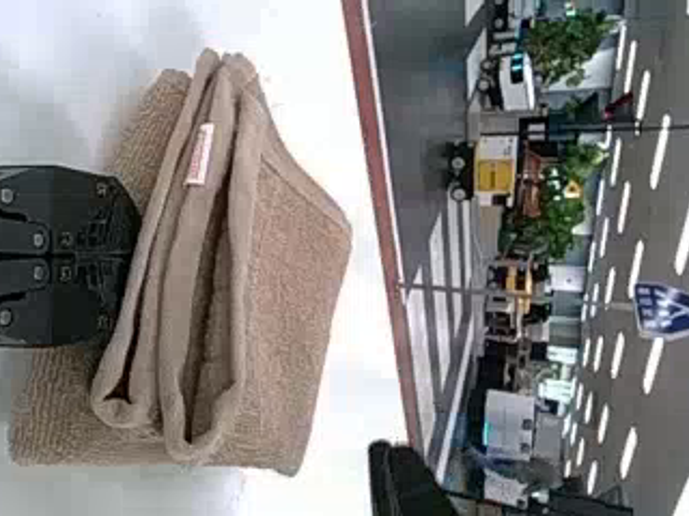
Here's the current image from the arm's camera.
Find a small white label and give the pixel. (x=199, y=153)
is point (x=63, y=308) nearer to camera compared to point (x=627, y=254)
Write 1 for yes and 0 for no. 1
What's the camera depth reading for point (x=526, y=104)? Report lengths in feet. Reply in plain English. 22.0 feet or so.
